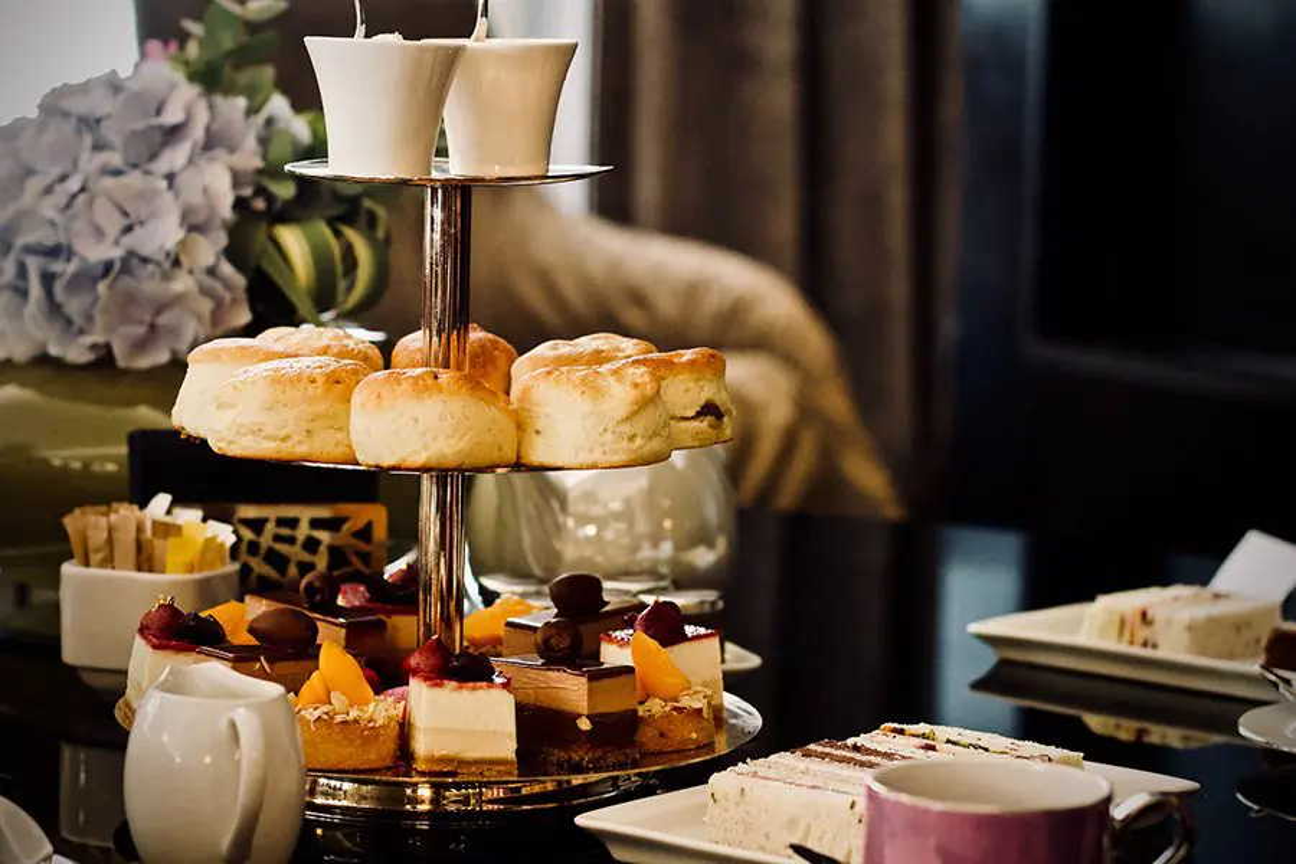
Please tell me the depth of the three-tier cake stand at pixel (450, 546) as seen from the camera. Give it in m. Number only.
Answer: 1.29
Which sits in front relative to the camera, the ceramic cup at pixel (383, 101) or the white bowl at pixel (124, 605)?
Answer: ceramic cup
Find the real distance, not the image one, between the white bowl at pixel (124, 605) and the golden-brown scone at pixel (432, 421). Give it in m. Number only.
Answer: 0.28
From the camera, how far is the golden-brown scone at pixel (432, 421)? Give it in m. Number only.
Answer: 1.22
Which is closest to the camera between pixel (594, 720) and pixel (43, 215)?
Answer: pixel (594, 720)
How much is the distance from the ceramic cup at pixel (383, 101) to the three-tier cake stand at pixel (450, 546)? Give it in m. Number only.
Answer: 0.19
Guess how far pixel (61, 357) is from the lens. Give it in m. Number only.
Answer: 1.47
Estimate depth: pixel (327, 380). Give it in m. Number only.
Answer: 1.24
